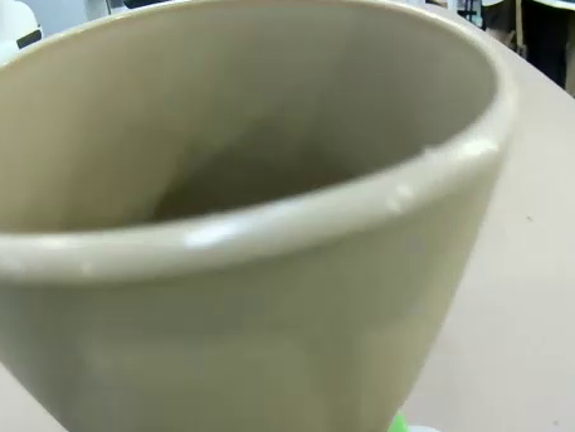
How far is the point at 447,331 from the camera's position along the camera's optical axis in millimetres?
210

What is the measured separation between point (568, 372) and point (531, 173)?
18.0 cm

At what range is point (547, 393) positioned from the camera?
176mm

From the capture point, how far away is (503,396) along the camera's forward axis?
0.18 m

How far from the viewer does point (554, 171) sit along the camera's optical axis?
12.60 inches

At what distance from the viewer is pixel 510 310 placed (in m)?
0.22

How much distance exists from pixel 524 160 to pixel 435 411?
0.780 ft

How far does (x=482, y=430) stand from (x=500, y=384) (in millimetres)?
26

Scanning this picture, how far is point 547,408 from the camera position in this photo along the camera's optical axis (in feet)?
0.56

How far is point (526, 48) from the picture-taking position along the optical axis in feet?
5.25

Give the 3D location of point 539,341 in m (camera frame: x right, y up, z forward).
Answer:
(0.128, -0.060, 0.200)

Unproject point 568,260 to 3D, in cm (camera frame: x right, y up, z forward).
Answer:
(17.4, -2.4, 24.3)

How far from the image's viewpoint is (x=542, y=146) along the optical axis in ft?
1.15

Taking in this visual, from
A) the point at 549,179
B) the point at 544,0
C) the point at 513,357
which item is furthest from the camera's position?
the point at 544,0

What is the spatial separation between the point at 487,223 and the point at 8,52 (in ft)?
2.36

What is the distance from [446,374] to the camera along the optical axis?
0.19 metres

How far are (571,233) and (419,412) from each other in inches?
6.84

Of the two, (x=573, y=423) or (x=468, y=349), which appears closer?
(x=573, y=423)

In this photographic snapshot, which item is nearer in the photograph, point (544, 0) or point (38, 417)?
point (38, 417)

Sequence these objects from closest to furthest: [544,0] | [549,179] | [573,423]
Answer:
[573,423] < [549,179] < [544,0]

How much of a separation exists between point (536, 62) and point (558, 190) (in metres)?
1.65

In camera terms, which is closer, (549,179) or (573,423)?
(573,423)

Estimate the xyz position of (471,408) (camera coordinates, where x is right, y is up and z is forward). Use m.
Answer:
(0.082, -0.082, 0.176)
